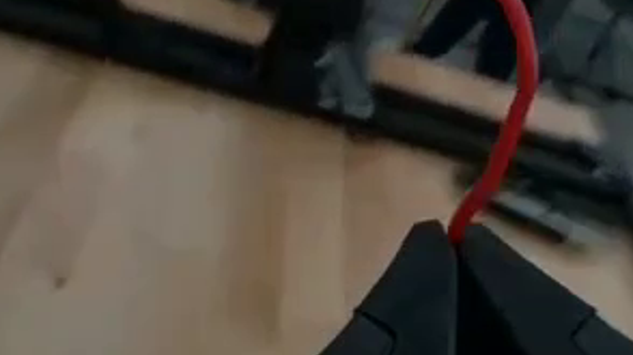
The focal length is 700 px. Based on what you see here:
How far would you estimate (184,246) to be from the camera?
48.8cm

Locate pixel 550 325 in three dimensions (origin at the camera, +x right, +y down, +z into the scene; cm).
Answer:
(2.3, 1.5, 6.9)

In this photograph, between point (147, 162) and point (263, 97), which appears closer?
point (147, 162)

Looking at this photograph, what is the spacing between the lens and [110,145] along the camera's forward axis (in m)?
0.539

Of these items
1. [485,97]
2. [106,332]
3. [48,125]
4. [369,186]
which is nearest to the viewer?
[106,332]

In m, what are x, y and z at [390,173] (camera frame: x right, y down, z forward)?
(0.068, -0.004, 0.624)

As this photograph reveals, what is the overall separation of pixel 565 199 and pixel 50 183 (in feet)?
1.489

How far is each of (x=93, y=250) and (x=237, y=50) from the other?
0.269 metres

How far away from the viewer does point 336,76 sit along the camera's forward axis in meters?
0.642

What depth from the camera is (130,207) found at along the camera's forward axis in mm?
498

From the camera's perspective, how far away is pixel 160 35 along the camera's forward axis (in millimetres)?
637

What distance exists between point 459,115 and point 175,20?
29.7 centimetres

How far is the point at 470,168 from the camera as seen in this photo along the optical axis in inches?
26.25

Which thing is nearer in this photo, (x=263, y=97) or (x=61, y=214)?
(x=61, y=214)

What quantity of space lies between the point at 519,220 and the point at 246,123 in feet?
0.850

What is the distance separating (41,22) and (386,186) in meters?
0.324

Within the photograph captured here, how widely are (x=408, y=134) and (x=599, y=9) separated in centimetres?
292.9

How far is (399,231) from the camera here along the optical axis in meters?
0.567

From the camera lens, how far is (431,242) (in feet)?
0.310

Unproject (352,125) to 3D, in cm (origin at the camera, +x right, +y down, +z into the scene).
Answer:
(3.5, -4.9, 65.6)

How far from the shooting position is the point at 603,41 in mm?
3066

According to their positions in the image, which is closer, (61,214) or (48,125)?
(61,214)

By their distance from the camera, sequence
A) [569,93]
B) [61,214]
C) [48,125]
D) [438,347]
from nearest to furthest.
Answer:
[438,347] → [61,214] → [48,125] → [569,93]
